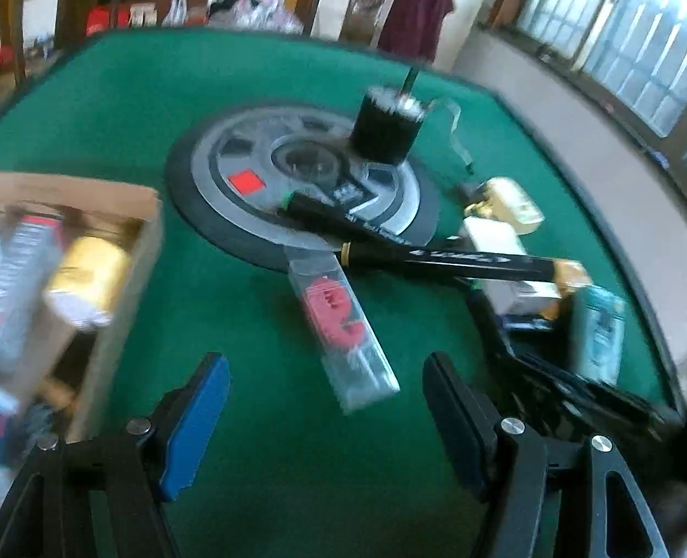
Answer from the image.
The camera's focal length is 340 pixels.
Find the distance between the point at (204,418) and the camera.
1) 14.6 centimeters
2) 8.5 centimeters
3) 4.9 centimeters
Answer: 2)
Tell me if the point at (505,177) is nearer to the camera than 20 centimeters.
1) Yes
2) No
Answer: 2)
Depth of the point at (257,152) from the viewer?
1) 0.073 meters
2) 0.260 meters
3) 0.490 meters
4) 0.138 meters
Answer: 2)
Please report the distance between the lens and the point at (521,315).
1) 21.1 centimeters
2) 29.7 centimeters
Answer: 1)
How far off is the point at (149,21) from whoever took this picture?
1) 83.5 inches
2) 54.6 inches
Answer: 2)
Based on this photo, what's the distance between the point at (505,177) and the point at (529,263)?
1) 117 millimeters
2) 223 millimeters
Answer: 2)
